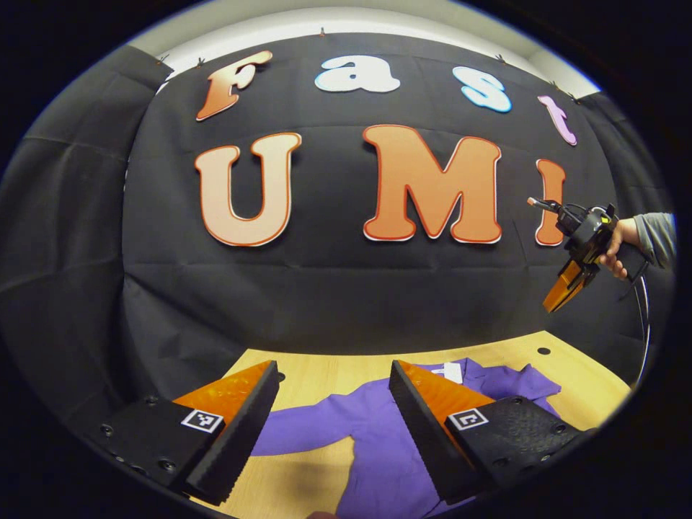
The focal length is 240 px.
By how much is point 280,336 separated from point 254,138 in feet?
2.205

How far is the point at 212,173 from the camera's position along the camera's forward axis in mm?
522

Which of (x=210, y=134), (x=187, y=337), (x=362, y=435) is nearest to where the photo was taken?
(x=362, y=435)

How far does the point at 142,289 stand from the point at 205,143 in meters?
0.576

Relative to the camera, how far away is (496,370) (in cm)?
50.5

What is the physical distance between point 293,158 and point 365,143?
185 millimetres

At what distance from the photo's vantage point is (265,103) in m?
0.480

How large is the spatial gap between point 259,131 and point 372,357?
841mm

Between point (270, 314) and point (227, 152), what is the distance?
0.551 m

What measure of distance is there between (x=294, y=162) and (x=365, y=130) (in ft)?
0.663

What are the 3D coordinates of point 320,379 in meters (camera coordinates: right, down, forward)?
(-0.067, 0.385, 0.568)

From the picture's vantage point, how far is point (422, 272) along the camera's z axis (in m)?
0.594

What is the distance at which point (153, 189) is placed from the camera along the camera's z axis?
19.96 inches

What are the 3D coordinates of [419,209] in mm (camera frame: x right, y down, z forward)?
(182, -141, 538)

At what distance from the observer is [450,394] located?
0.292 ft

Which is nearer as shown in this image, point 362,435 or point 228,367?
point 362,435

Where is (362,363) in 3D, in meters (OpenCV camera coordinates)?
(0.056, 0.370, 0.656)

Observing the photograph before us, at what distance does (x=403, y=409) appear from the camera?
0.101 meters

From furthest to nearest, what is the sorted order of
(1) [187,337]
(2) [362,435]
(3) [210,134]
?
1. (1) [187,337]
2. (3) [210,134]
3. (2) [362,435]

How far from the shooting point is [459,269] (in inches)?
23.11

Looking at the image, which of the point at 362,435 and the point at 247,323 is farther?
the point at 247,323

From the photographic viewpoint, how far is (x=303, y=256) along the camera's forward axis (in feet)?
1.925
